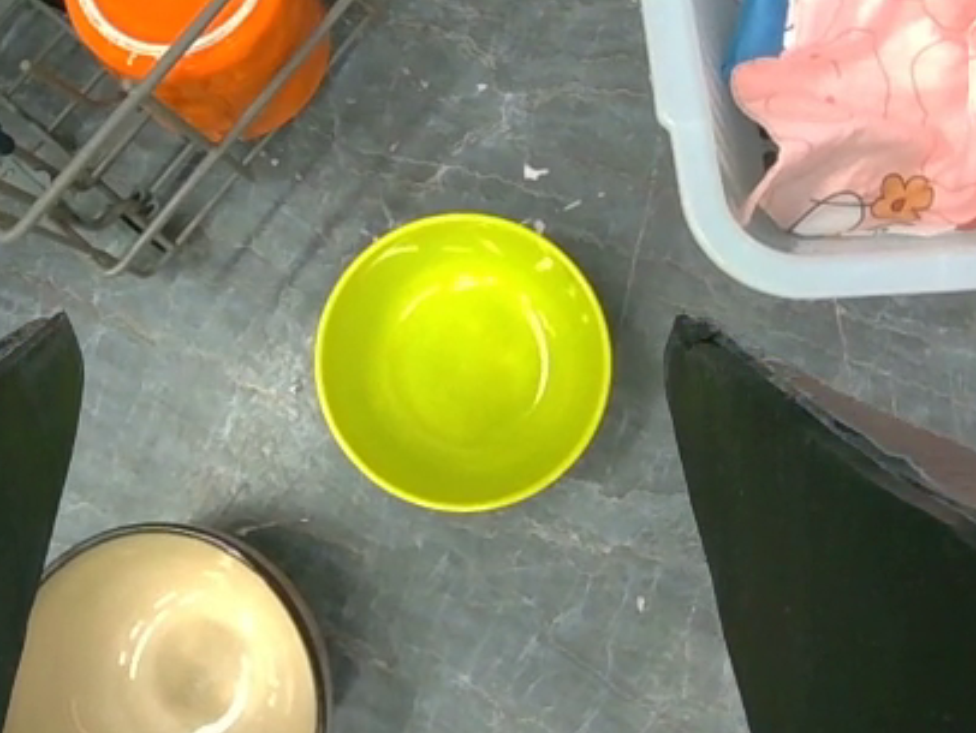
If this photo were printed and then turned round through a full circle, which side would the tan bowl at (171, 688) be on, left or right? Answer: left
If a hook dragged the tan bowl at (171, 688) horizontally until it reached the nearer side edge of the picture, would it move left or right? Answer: left
